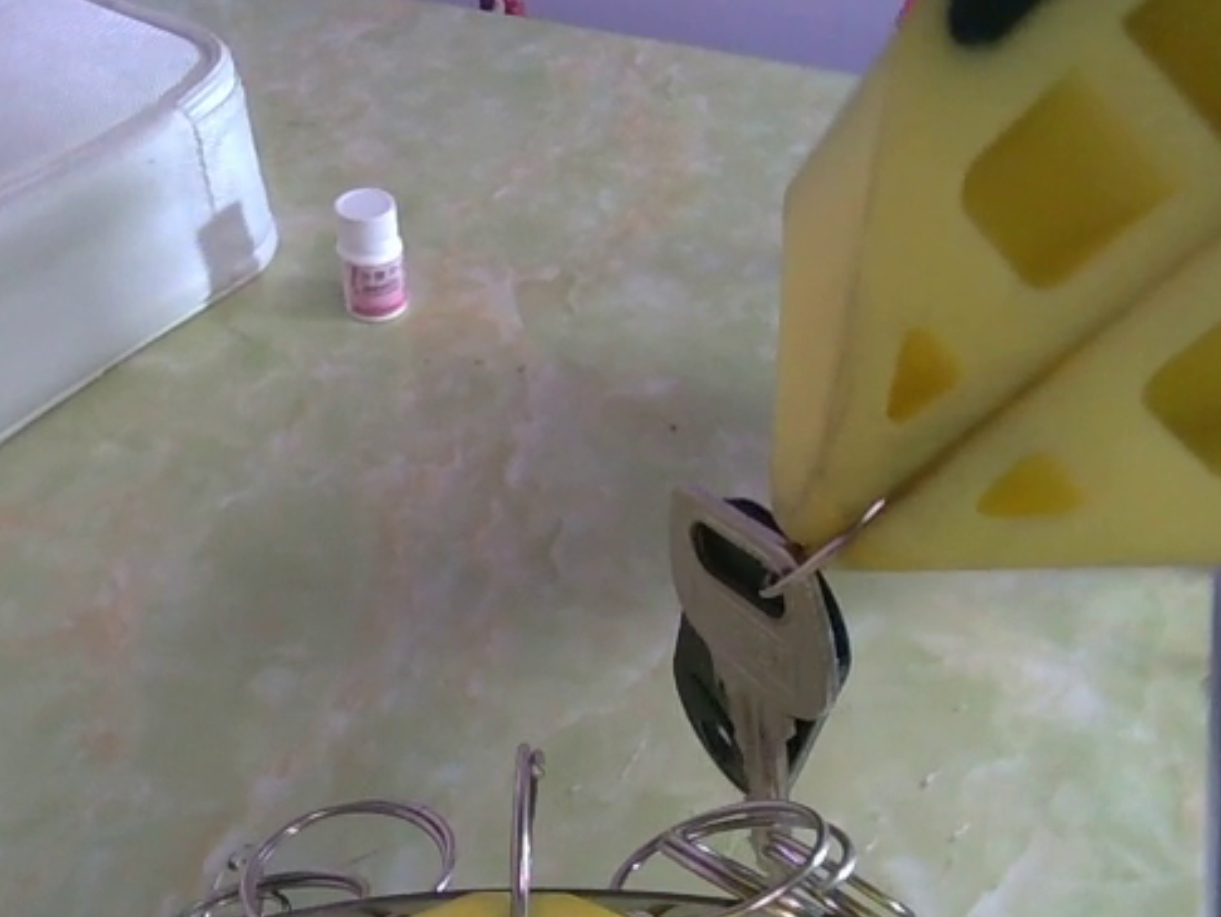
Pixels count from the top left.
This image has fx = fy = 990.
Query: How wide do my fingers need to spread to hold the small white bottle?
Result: About 26 mm
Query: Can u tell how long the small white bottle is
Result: About 56 mm
